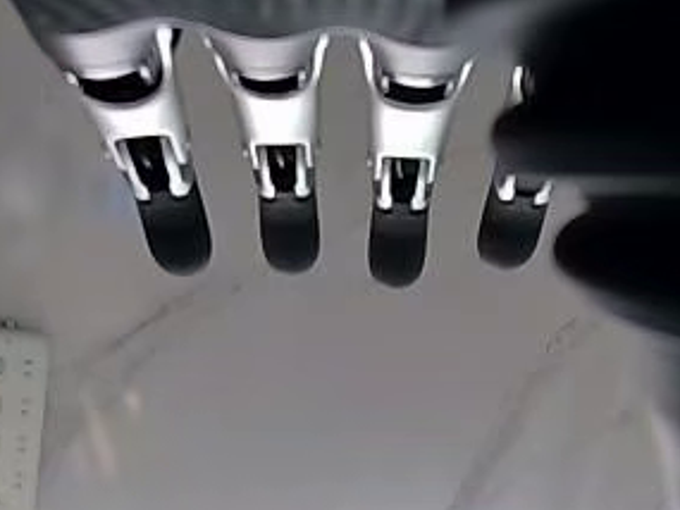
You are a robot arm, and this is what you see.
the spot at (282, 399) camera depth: 86.8 cm
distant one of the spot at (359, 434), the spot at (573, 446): the spot at (573, 446)
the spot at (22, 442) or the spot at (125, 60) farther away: the spot at (22, 442)
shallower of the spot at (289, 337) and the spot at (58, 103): the spot at (58, 103)
